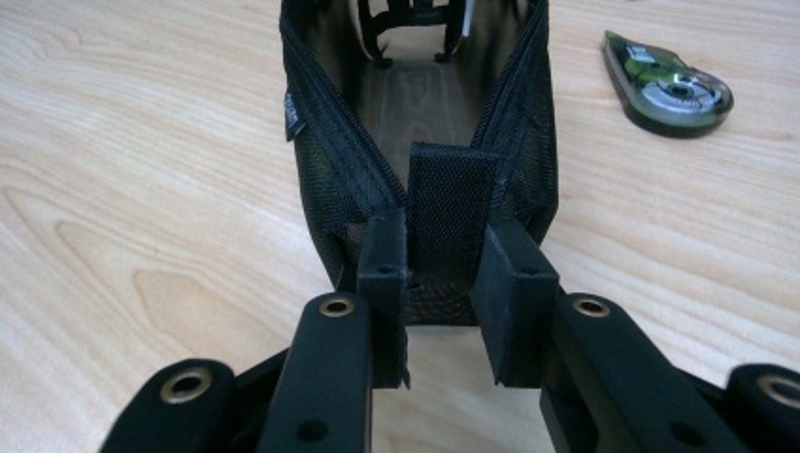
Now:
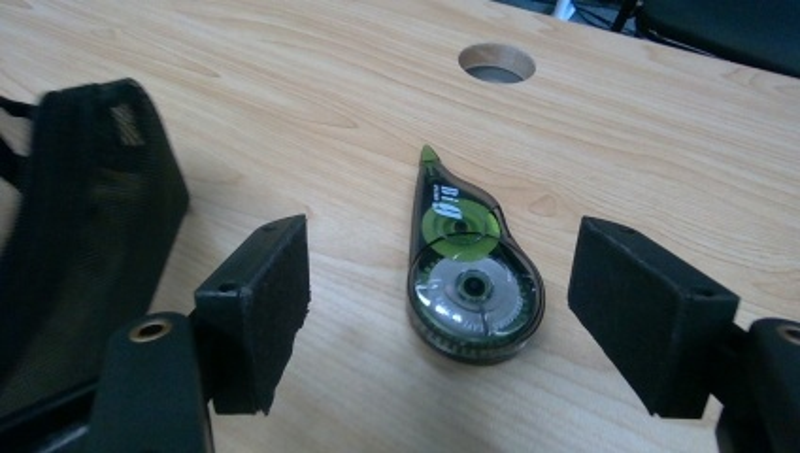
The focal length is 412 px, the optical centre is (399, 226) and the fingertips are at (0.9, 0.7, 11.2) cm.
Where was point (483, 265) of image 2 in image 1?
[682, 80]
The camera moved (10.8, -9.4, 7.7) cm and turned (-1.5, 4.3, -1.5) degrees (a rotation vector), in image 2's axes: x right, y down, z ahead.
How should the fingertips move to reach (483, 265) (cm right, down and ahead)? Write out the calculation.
Same point in image 1: (682, 80)
Lens distortion: small
Corrected for the turn = (682, 80) rotated by (1.5, -4.3, 1.5) degrees = (645, 82)
Parallax in y = 82 - 265 = -183 px
Pixels from centre = 82 - 226 = -144 px
Depth = (focal length × move down - pixels from centre × move ahead) / parallax = (412 × (-9.4) - (-144) × 7.7) / (-183) = (-3872.8 - (-1108.8)) / (-183) = -2764 / (-183) = 15.1 cm
Right of the camera = (x - centre x) × depth / focal length = (483 - 399) × 15.1 / 412 = 3.1 cm
Down from the camera = (y - centre y) × depth / focal length = (265 - 226) × 15.1 / 412 = 1.4 cm
From the fingertips = (right, down, depth) - fingertips = (3.1, 1.4, 15.1) - (0.9, 0.7, 11.2) = (2.2, 0.7, 3.9) cm
Is that point where the fingertips would close? no
